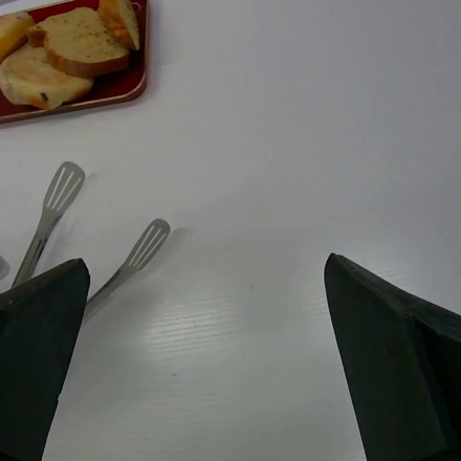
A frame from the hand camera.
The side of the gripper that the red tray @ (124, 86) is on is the left.
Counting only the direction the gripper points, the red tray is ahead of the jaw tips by thirteen inches.
